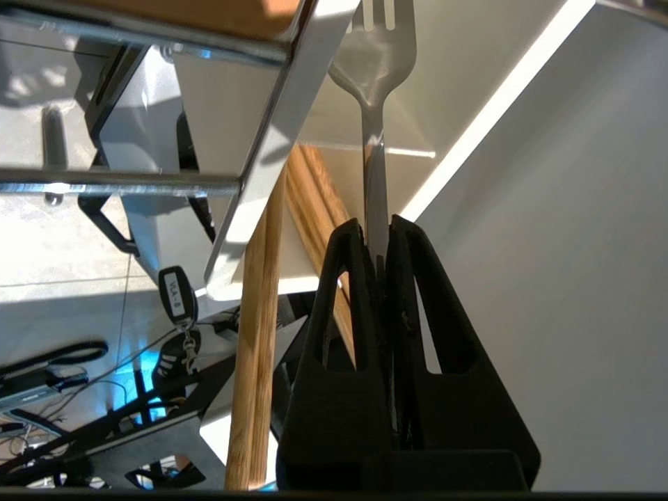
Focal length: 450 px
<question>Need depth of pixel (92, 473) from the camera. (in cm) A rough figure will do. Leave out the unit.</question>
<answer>38</answer>
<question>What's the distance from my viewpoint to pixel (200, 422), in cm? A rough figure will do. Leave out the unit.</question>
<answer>38</answer>
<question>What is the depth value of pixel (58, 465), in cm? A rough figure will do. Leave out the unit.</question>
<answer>37</answer>
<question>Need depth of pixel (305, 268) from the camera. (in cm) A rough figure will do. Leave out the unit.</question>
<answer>20</answer>
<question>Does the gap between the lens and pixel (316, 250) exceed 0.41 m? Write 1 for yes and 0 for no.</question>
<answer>0</answer>
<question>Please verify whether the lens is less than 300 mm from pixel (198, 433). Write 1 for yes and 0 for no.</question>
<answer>0</answer>
